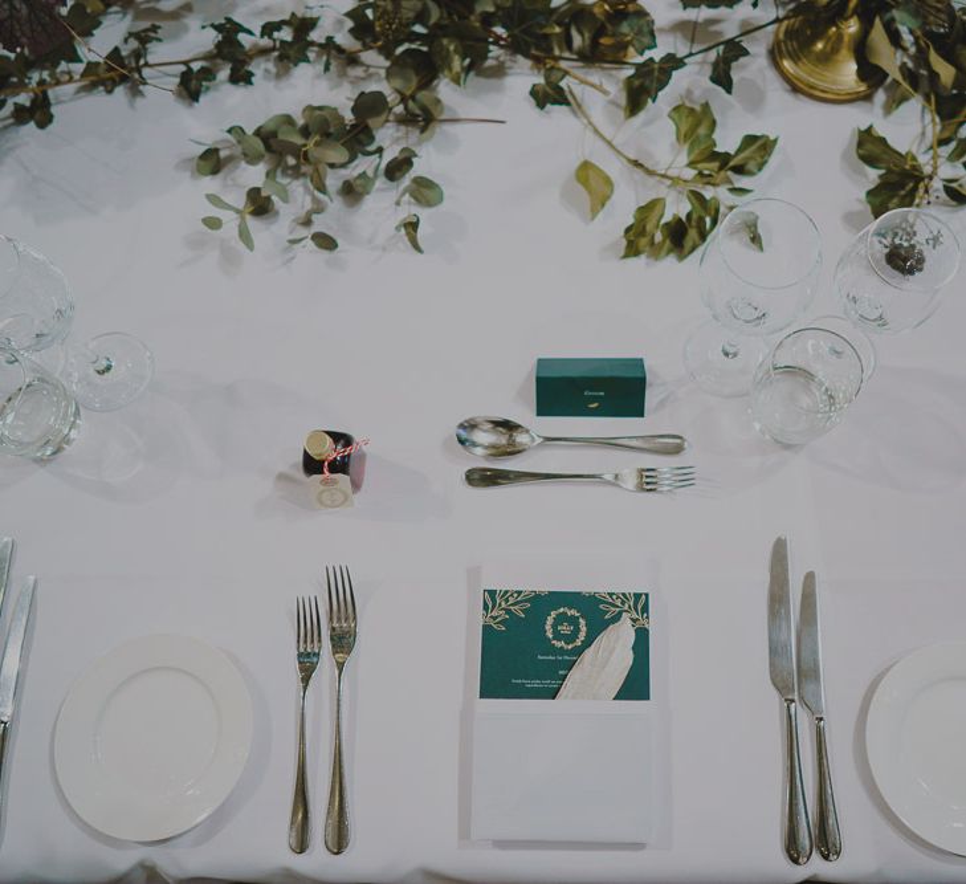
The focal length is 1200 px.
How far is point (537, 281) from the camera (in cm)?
102.6
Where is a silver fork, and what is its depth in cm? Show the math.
Pixel: (338, 656)
Edges: (335, 852), (341, 566)
Size in the image = sqrt((341 - 335)^2 + (852 - 566)^2) = 286 px
Physical size: about 21.6 cm
Depth = focal length * physical size / size in the image = 1200 * 21.6 / 286 = 90.6 cm
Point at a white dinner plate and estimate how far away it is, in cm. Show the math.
Pixel: (153, 738)
Edges: (86, 821), (219, 651)
Size in the image = sqrt((219 - 86)^2 + (821 - 651)^2) = 216 px
Physical size: about 15.5 cm
Depth = focal length * physical size / size in the image = 1200 * 15.5 / 216 = 86.1 cm
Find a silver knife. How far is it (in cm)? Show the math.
Pixel: (787, 693)
Edges: (777, 540), (801, 863)
Size in the image = sqrt((801 - 777)^2 + (863 - 540)^2) = 324 px
Physical size: about 23.6 cm
Depth = focal length * physical size / size in the image = 1200 * 23.6 / 324 = 87.4 cm
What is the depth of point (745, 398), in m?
0.97
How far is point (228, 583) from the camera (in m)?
0.93
